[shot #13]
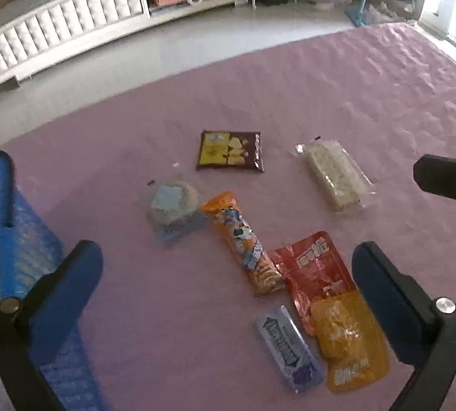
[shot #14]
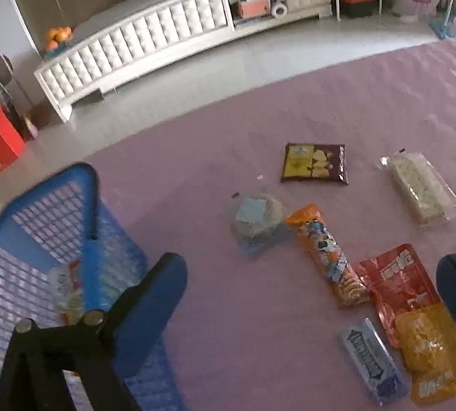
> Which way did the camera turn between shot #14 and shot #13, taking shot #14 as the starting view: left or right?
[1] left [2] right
2
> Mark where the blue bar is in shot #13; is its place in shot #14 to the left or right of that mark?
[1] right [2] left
1
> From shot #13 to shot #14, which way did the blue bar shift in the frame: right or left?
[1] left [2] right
2
